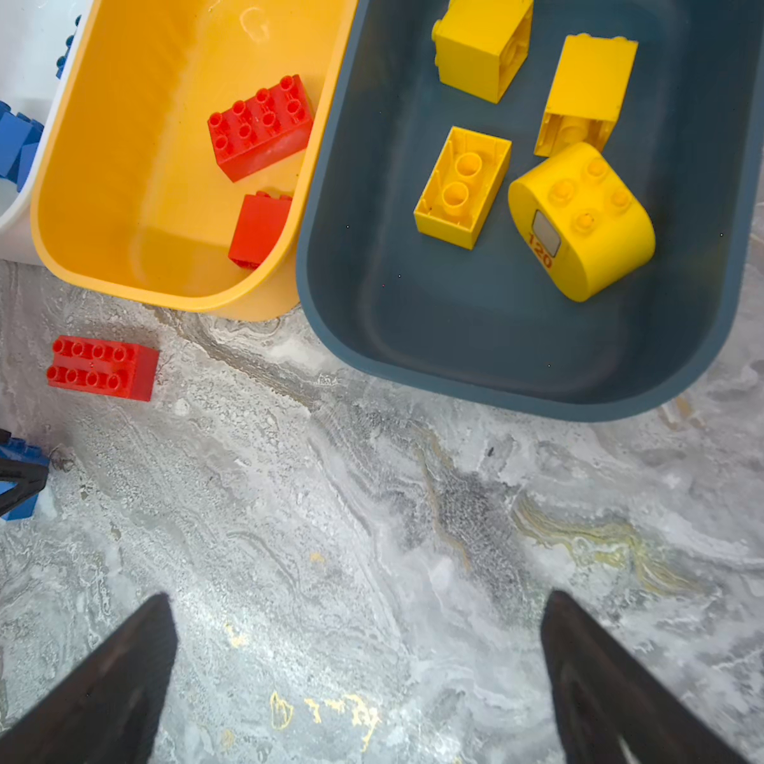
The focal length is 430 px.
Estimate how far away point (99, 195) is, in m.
0.27
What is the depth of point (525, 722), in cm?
19.6
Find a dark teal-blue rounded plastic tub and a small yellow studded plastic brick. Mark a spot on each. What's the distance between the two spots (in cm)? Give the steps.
Dark teal-blue rounded plastic tub: pixel (446, 319), depth: about 22.9 cm
Small yellow studded plastic brick: pixel (480, 35), depth: about 21.7 cm
Difference in the image plane: about 13.4 cm
Depth difference = 22.9 - 21.7 = 1.2 cm
Distance = sqrt(difference in the image plane^2 + depth difference^2) = sqrt(13.4^2 + 1.2^2) = 13.5 cm
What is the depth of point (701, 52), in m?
0.20
